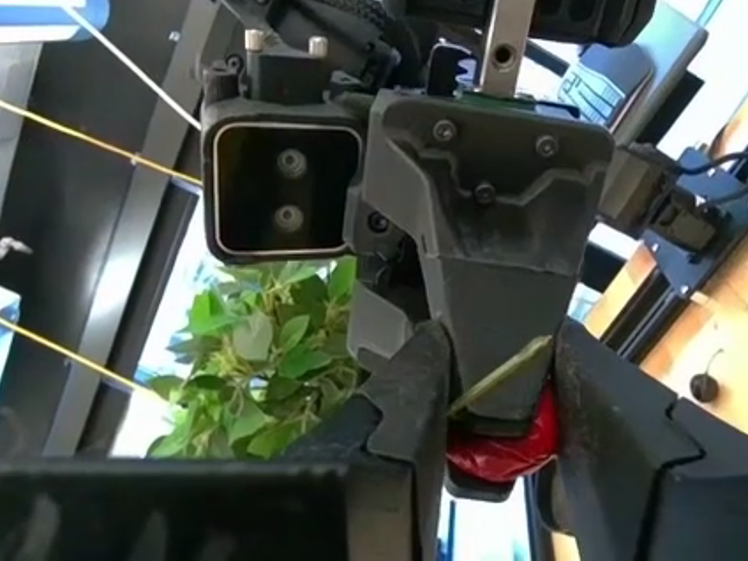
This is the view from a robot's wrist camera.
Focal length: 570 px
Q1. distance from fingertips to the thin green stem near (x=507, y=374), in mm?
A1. ~11 mm

